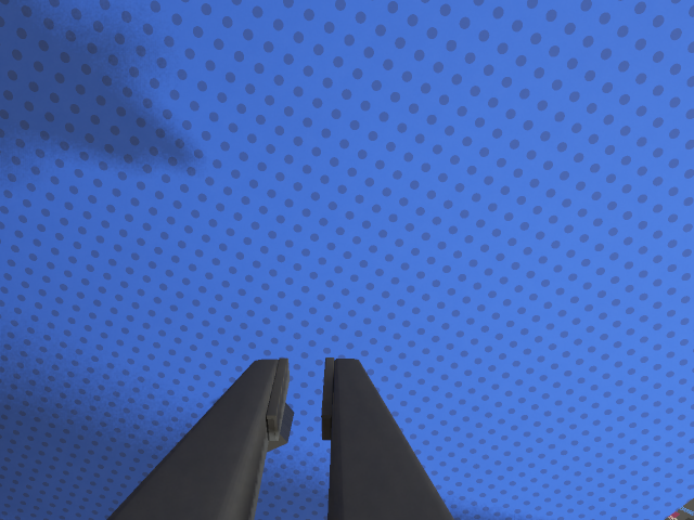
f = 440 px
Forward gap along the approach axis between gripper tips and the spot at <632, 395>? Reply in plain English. 0.095m.
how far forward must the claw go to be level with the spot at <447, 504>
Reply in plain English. About 0.102m.
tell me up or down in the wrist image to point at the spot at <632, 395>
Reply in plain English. Go down to aim at the spot at <632, 395>.
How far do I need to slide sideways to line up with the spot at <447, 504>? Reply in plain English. It comes to 0.073m right.
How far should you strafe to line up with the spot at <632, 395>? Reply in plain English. Roughly 0.162m right.
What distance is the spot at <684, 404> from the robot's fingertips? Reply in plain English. The gap is 0.231m.
